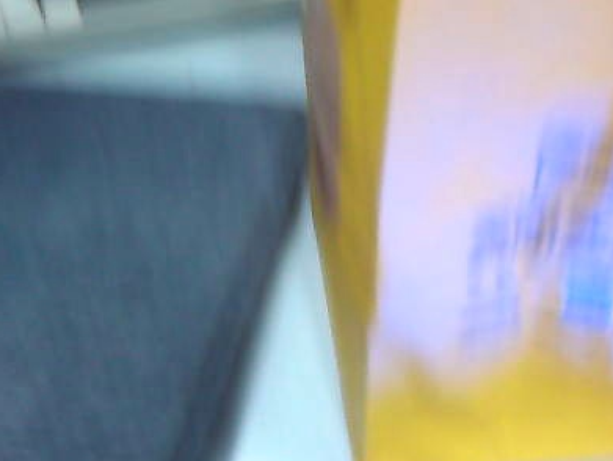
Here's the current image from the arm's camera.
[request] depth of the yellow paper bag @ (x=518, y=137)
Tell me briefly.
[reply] Close to 146 mm.
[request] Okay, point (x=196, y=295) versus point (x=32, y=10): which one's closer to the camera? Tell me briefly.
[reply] It's point (x=196, y=295).
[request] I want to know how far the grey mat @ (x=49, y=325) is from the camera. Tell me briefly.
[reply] Approximately 257 mm.
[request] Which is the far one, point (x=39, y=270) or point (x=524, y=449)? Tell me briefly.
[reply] point (x=39, y=270)
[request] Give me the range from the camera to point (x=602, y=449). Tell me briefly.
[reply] Its depth is about 220 mm.
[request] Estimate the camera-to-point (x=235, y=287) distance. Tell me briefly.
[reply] Somewhere near 268 mm.
